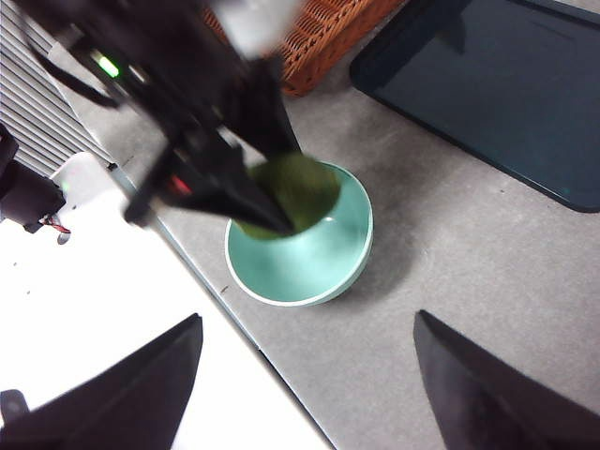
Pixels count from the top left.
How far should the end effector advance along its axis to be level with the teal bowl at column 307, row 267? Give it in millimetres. 217 mm
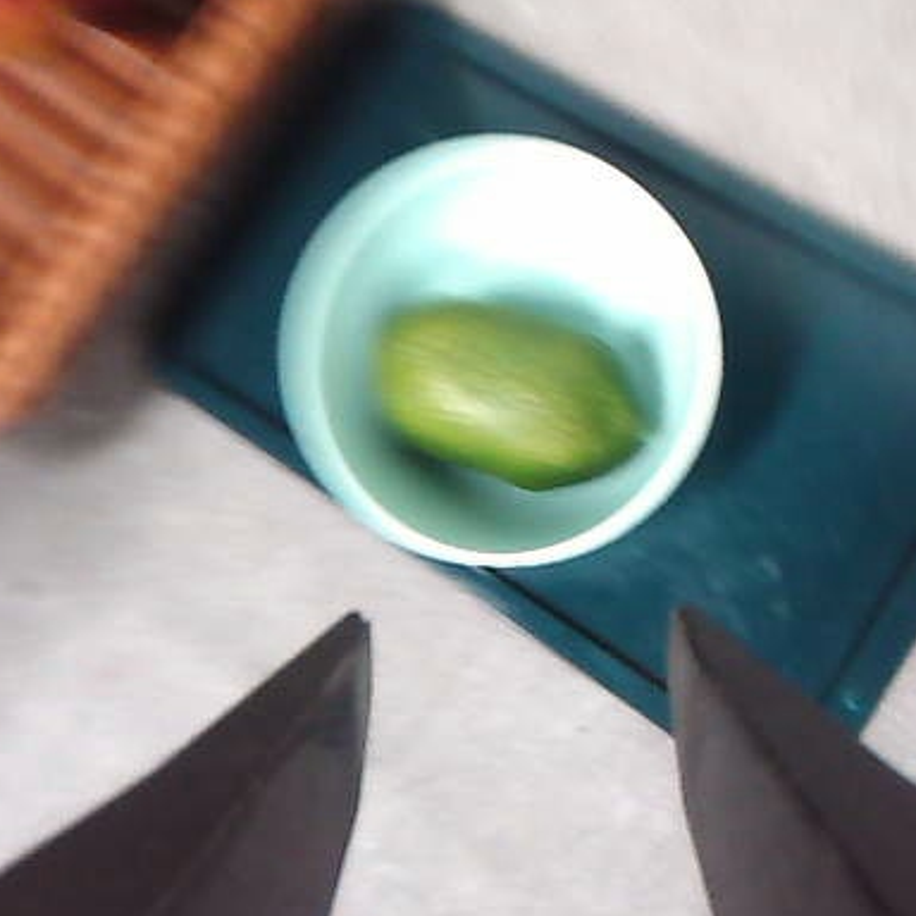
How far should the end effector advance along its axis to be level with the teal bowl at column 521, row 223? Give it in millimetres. 222 mm
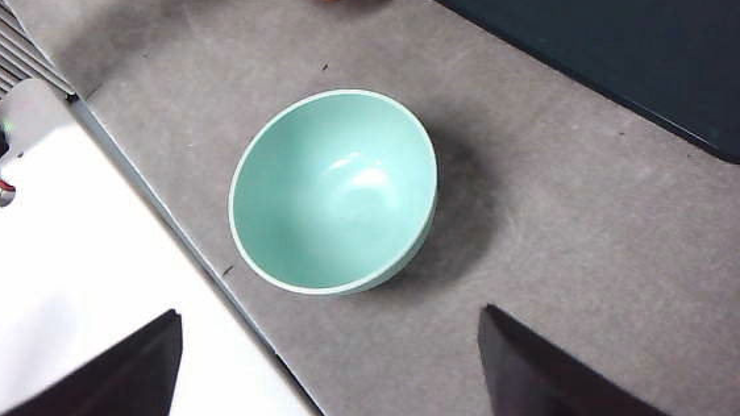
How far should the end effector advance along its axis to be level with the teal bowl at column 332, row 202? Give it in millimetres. 239 mm
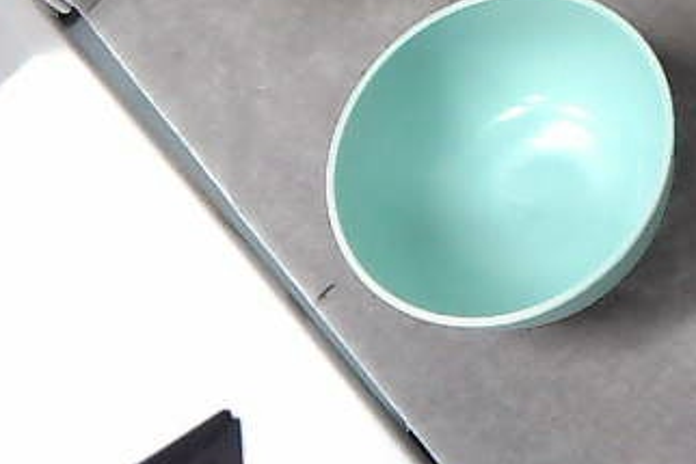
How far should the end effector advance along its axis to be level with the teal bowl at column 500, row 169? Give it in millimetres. 244 mm
